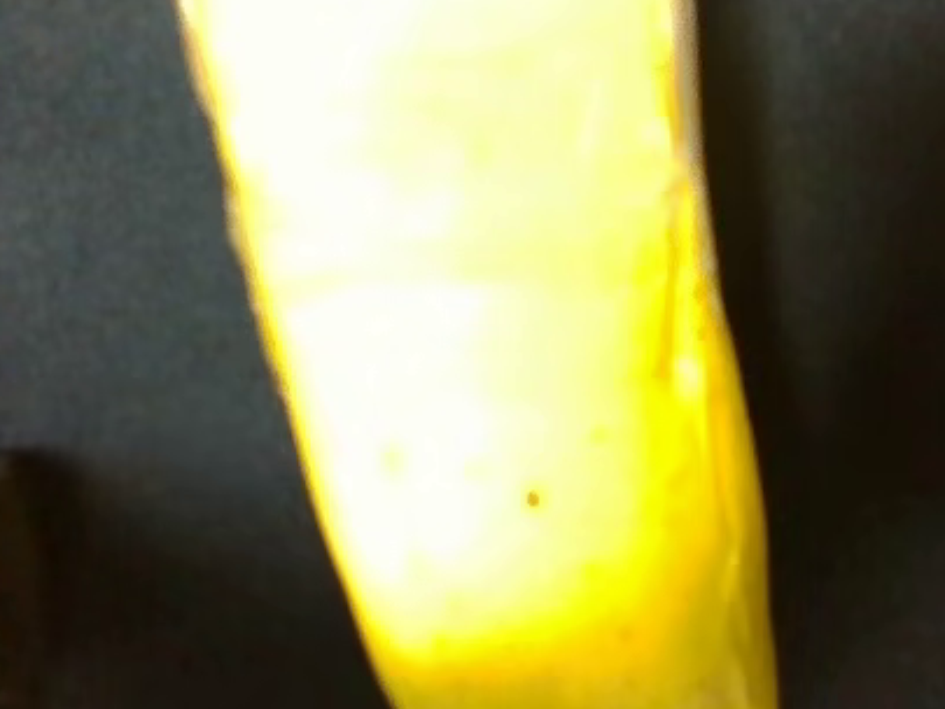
For the jaws to reach the banana at x=481, y=402, they need to travel 3 millimeters to the left, 29 millimeters up and 24 millimeters back.
